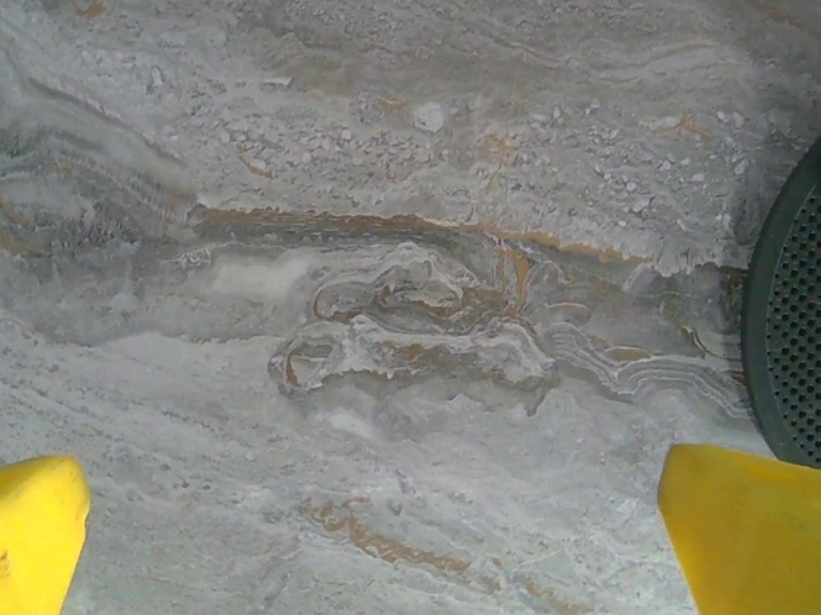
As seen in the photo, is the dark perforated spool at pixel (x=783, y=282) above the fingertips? yes
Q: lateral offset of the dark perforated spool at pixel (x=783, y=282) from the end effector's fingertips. right by 15.5 cm
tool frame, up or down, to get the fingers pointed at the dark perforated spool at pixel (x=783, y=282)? down
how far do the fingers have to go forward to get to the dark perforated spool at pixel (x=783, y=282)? 12.1 cm
